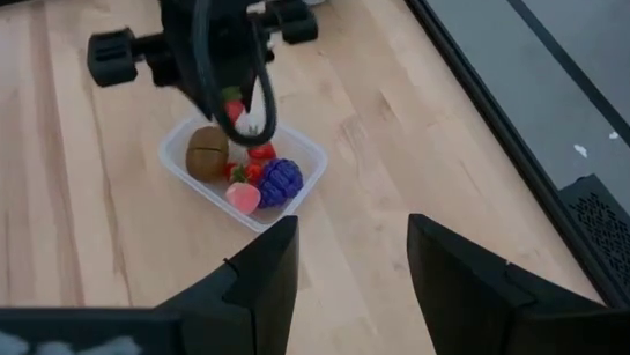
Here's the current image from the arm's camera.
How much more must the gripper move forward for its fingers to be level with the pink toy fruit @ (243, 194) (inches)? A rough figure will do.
11 in
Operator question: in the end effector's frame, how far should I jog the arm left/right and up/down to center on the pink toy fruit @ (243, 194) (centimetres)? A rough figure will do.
9 cm left, 12 cm down
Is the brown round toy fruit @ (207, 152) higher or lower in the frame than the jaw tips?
higher
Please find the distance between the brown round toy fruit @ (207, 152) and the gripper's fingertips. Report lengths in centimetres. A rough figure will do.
35 cm
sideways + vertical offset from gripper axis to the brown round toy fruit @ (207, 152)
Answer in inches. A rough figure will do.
5 in left, 3 in down
